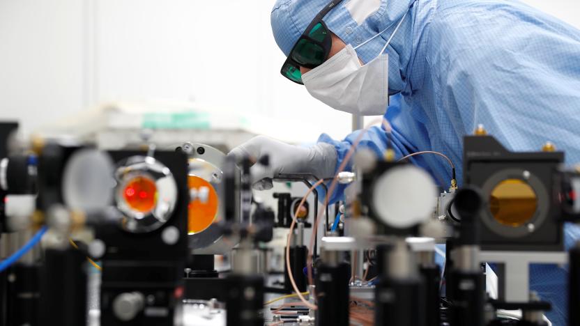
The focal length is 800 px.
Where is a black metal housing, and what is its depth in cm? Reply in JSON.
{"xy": [515, 166], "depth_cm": 77.2}
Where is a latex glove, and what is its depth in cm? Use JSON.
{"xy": [285, 159], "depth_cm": 134.4}
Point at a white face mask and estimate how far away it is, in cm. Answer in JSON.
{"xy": [352, 81], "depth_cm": 123.7}
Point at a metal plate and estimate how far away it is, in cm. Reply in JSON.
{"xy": [212, 175], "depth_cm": 106.5}
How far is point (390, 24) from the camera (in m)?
1.195
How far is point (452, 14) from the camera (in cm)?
112.8
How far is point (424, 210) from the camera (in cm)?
71.8
